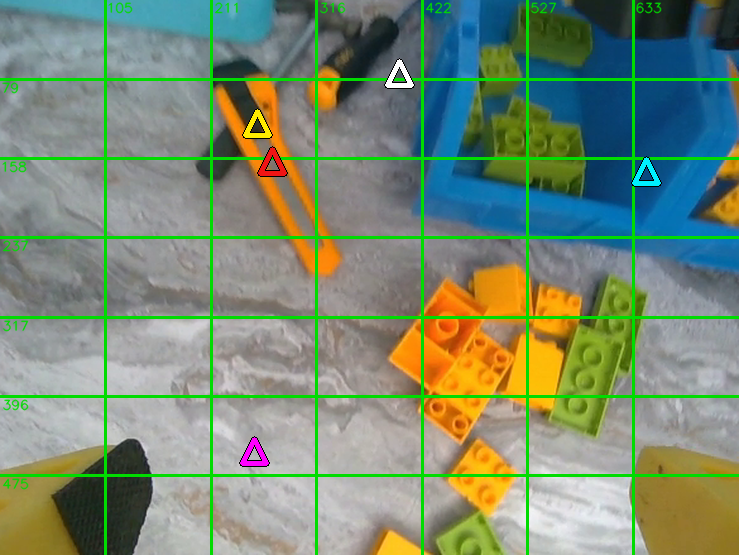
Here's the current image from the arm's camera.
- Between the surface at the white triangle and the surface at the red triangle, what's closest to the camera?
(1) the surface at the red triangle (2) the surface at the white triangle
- 1
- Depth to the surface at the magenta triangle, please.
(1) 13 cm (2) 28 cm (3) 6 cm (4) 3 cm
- 2
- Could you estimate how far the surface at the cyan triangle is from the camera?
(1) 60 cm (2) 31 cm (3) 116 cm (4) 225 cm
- 2
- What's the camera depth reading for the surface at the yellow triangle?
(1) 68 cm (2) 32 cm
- 2
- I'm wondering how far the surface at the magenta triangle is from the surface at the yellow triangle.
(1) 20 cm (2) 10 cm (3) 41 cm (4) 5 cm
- 1
